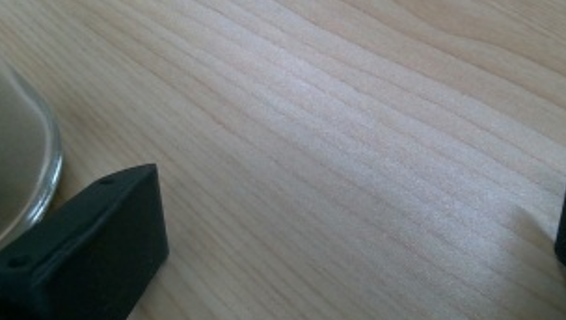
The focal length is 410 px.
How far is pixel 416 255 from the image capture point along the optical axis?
0.118 meters

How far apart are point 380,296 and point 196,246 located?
5.7 centimetres

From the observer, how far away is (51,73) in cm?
16.2

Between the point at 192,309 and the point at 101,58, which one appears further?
the point at 101,58

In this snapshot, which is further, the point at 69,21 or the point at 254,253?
the point at 69,21

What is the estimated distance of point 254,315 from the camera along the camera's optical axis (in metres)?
0.116

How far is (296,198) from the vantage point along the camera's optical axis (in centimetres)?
13.0

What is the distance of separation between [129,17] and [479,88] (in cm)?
14.3

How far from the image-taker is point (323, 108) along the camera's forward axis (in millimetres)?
145

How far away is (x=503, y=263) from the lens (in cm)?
11.5

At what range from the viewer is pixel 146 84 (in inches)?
6.14

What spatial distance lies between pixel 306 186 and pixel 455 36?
0.288 ft

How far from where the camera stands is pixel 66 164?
14.4 cm

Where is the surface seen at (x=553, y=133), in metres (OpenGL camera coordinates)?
(0.095, 0.009, -0.132)

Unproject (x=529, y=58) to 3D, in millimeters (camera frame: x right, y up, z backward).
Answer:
(96, 40, -148)

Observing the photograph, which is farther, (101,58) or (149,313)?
(101,58)

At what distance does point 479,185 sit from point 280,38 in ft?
0.306

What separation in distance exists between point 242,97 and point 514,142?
9.7 centimetres

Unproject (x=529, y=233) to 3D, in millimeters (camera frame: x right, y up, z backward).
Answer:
(76, -23, -118)

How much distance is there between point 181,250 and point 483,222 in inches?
3.66

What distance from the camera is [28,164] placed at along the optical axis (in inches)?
4.59
